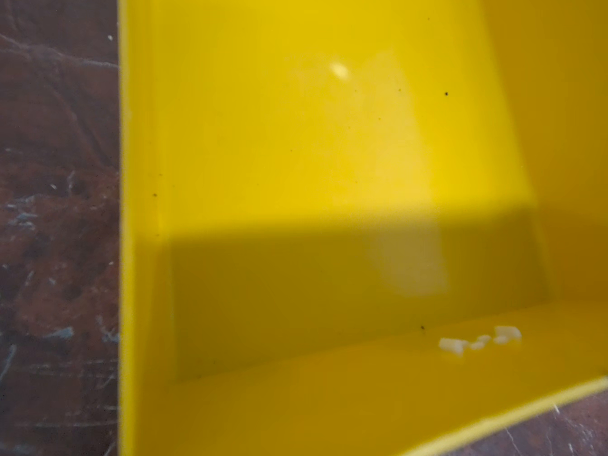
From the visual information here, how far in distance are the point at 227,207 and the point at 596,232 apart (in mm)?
159

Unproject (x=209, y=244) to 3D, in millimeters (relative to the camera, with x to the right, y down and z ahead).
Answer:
(-33, 5, 104)

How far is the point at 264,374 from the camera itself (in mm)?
97

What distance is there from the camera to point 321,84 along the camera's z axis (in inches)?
5.14

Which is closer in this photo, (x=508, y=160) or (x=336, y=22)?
(x=336, y=22)

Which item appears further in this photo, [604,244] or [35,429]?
[604,244]

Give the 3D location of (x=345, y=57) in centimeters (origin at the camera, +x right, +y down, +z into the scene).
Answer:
(1.8, -7.2, 13.8)

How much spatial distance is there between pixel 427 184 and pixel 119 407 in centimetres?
14.1

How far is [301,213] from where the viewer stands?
0.12m

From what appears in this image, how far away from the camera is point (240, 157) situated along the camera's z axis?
112 mm

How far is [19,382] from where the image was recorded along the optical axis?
0.255 feet

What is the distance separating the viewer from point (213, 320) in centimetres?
10.0

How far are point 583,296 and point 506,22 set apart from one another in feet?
0.43

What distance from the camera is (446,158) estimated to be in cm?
15.0

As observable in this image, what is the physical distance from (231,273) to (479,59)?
168 mm

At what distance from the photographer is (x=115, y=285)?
0.09 metres

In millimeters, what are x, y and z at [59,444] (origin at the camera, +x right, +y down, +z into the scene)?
(-68, 57, 79)

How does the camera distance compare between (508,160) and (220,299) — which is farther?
(508,160)

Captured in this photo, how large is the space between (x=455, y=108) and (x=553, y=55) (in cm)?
4.6

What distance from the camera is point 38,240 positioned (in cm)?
8.5

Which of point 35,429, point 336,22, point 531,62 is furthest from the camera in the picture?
point 531,62

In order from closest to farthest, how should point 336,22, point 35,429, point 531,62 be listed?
point 35,429, point 336,22, point 531,62

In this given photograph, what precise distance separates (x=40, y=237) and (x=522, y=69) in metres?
0.22
